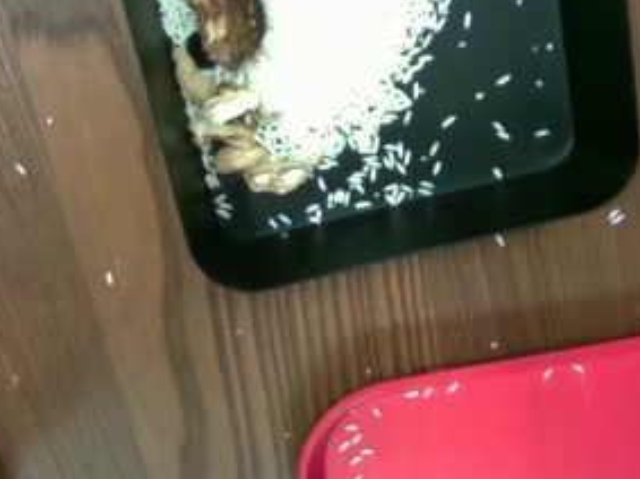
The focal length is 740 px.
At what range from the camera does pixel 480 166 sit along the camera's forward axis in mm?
336

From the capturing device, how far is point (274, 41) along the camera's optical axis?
0.308 metres

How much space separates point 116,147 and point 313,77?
9.1 cm

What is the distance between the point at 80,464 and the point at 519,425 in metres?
0.219

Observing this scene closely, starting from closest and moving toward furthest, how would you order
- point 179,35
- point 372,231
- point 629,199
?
point 179,35 < point 372,231 < point 629,199

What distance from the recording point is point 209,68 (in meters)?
0.308

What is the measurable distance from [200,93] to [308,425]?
0.171m

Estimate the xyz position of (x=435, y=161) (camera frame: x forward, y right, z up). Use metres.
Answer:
(0.333, 0.053, 0.036)

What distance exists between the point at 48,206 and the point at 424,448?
0.710ft

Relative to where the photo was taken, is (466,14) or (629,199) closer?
(466,14)

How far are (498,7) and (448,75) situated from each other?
3.6cm

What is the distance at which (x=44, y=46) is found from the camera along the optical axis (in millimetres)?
306

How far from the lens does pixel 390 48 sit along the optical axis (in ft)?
1.034

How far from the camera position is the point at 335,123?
1.055 feet

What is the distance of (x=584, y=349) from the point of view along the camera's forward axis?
368 mm

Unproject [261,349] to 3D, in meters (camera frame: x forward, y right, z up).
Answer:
(0.355, -0.028, -0.052)

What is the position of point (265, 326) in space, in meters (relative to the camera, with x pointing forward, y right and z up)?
(0.352, -0.026, -0.041)

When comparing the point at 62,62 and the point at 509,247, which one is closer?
the point at 62,62

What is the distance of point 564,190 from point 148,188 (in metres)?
0.188

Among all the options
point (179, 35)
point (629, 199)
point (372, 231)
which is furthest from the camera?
point (629, 199)

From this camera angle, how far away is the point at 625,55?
0.307 meters

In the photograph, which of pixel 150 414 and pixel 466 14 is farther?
pixel 150 414

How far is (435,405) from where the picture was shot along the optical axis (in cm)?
37.0
